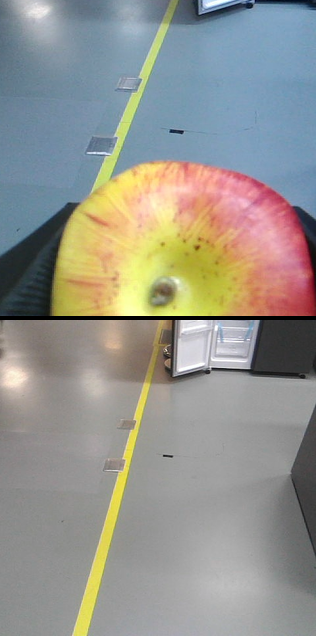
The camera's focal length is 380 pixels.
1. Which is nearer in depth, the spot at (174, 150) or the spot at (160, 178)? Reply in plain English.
the spot at (160, 178)
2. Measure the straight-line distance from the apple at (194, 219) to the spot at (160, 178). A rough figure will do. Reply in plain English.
Best guess: 14 mm.
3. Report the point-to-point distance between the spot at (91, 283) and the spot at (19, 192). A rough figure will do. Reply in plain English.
1607 mm or so.
